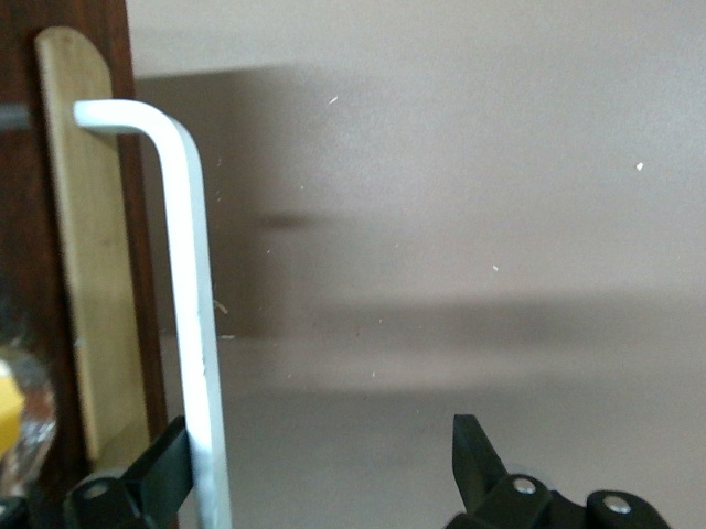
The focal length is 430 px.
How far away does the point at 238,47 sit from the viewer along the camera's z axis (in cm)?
25.7

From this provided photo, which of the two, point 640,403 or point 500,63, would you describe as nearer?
point 500,63

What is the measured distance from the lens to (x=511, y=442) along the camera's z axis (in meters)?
0.279

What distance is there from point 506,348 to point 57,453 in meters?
0.234

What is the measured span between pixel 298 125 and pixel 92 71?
134 mm

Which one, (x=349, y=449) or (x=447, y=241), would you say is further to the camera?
(x=349, y=449)

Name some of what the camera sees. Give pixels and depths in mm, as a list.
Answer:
- white handle (194,320): 131 mm

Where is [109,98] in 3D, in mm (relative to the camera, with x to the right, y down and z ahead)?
(-84, -58, 144)

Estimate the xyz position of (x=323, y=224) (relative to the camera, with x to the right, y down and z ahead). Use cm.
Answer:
(-2.0, -2.8, 26.8)

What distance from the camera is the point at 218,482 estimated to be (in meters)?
0.139

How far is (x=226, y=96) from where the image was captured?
0.860 feet

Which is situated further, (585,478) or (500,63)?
(585,478)

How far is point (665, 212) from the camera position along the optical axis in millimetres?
252

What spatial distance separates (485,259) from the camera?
26.4 cm

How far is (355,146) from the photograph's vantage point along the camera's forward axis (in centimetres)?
26.0

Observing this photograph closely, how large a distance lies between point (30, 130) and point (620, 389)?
322 mm

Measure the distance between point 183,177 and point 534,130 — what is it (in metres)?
0.208

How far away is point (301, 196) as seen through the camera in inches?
10.51
